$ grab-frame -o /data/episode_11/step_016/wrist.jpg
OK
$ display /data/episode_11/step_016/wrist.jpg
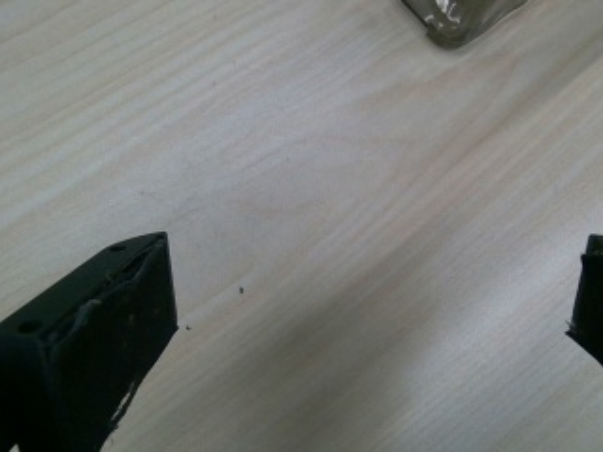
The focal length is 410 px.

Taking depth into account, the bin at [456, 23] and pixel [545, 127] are five centimetres apart.
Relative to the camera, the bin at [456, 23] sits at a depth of fourteen centimetres.
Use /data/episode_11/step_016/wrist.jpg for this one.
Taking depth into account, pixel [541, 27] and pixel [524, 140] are five centimetres apart.
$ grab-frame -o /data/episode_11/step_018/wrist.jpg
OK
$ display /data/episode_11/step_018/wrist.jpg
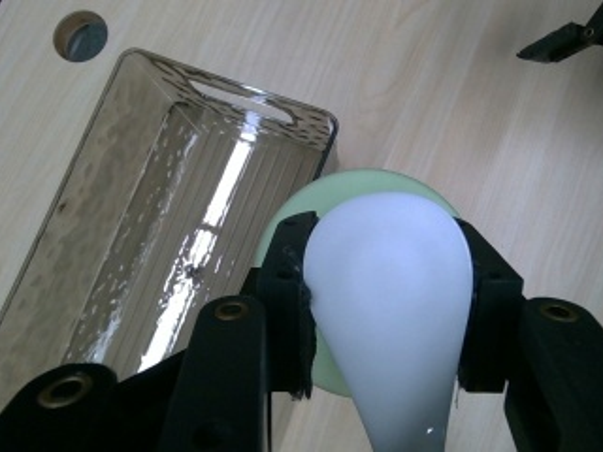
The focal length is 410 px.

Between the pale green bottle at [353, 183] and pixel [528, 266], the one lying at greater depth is pixel [528, 266].
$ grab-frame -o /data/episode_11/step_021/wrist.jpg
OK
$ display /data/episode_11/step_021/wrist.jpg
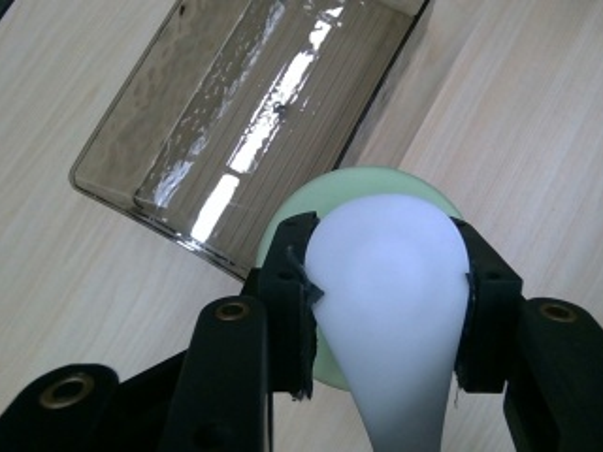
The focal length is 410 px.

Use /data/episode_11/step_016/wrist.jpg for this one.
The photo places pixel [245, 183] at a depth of fifteen centimetres.
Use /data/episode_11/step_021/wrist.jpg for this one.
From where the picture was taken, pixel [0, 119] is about thirty-eight centimetres away.
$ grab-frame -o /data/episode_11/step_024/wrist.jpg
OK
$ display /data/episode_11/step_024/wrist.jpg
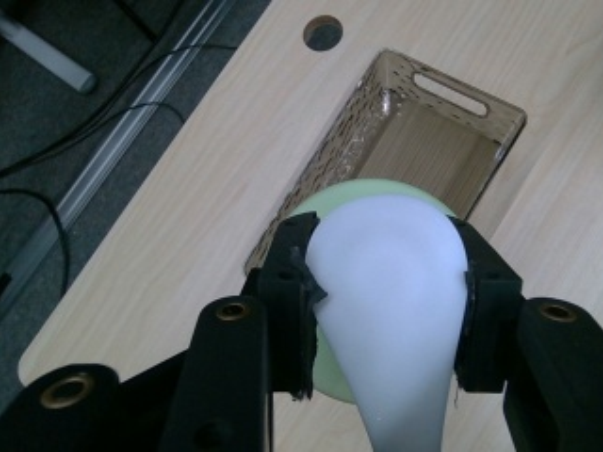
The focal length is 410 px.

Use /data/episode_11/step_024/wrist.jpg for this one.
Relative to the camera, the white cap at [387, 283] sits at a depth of eight centimetres.
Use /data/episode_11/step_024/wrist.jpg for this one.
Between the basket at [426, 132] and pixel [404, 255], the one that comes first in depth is pixel [404, 255].
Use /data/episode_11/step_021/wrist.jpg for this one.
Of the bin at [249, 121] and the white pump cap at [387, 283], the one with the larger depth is the bin.
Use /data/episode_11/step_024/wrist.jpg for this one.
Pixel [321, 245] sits nine centimetres from the camera.
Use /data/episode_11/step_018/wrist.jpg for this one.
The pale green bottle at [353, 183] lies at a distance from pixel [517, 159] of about twenty-five centimetres.
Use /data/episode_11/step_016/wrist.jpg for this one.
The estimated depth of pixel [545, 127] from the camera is fifteen centimetres.
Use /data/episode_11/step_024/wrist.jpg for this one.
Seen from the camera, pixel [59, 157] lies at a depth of one hundred thirty-seven centimetres.
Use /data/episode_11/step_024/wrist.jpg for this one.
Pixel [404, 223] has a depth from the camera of nine centimetres.
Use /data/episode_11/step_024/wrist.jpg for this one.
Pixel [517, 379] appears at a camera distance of seven centimetres.
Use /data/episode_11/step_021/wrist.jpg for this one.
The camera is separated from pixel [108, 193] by thirty-two centimetres.
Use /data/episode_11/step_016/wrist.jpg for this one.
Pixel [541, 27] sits fifteen centimetres from the camera.
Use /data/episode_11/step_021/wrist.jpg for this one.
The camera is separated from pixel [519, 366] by seven centimetres.
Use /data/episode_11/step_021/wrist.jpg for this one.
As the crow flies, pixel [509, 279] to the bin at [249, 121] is thirty centimetres.
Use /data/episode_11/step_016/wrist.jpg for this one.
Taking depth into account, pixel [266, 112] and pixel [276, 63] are two centimetres apart.
